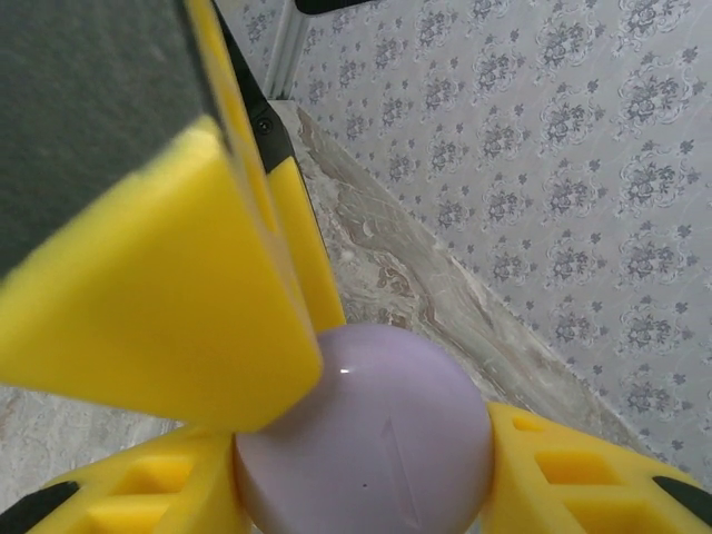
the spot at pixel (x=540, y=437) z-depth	75 mm
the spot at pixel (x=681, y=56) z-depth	424 mm
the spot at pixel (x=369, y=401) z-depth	69 mm
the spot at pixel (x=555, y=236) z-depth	553 mm
